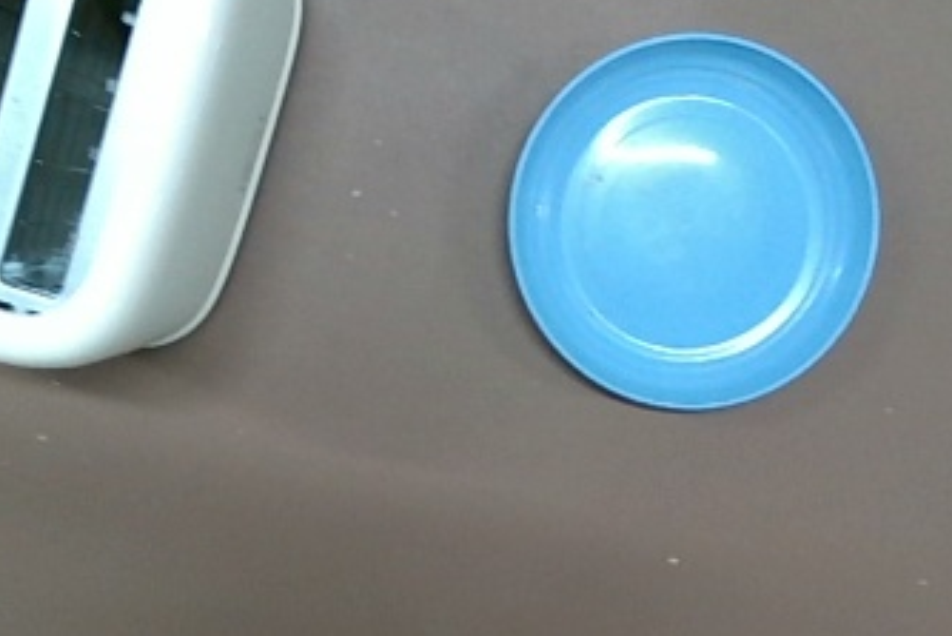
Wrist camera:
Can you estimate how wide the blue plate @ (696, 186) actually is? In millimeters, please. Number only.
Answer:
197
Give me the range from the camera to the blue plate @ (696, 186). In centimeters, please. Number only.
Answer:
60
